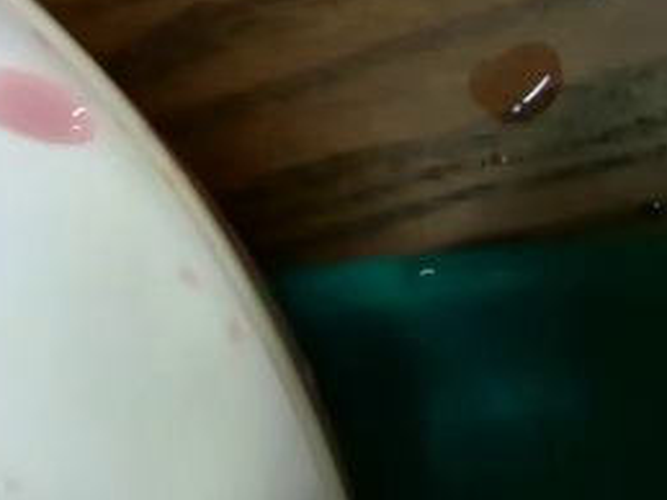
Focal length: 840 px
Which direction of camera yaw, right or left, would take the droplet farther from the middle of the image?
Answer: left
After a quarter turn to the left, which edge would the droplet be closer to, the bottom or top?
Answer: top
